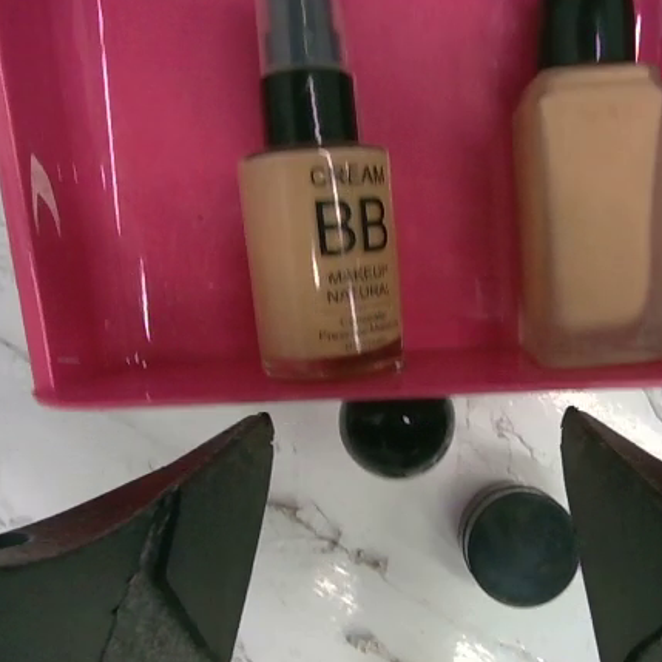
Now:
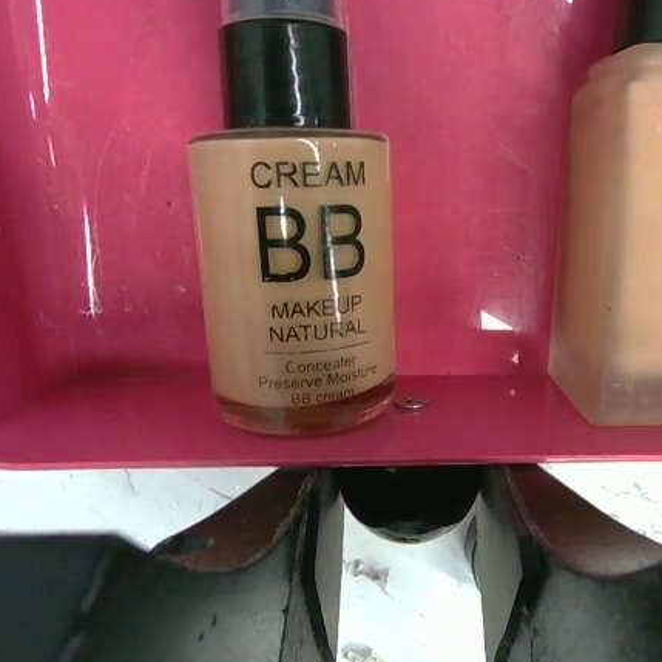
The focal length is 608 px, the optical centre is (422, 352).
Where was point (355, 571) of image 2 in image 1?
[357, 560]
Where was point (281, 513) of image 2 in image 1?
on the gripper
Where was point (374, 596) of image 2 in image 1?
[374, 583]
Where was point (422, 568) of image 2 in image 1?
[418, 557]
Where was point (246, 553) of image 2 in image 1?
on the gripper
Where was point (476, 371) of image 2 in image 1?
[445, 341]
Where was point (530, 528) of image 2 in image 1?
on the gripper
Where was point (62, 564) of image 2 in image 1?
on the gripper
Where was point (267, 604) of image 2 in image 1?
on the gripper
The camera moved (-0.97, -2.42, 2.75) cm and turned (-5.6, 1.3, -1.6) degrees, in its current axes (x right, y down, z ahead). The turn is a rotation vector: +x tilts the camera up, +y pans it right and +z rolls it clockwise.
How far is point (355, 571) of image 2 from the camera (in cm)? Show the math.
In image 1: (357, 560)
Lens distortion: small
Corrected for the turn = (357, 560) rotated by (5.6, -1.3, 1.6) degrees = (340, 494)
Shift in y = 494 − 571 = -77 px
Pixels from centre = 494 − 352 = 142 px
Depth = (focal length × move down − pixels from centre × move ahead) ÷ shift = (608 × (-2.42) − 142 × 2.75) ÷ (-77) = (-1471.36 − 390.5) ÷ (-77) = -1861.86 ÷ (-77) = 24.2 cm
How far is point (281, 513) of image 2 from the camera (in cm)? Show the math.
In image 1: it moves with the camera, so can't triangulate
Depth ≈ 8.6 cm
